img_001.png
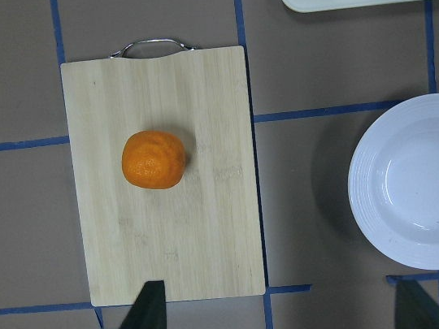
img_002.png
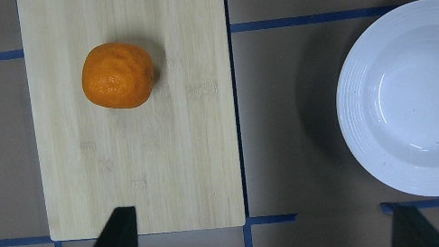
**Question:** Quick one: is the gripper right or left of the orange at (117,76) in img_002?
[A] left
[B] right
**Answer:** B

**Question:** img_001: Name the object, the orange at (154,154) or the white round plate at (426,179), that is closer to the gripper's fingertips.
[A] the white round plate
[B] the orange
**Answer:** B

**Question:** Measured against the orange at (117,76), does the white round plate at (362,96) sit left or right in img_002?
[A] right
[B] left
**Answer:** A

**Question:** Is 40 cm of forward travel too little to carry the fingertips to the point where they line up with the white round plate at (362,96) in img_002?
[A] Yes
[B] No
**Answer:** B

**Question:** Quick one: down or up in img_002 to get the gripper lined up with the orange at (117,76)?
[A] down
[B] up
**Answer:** B

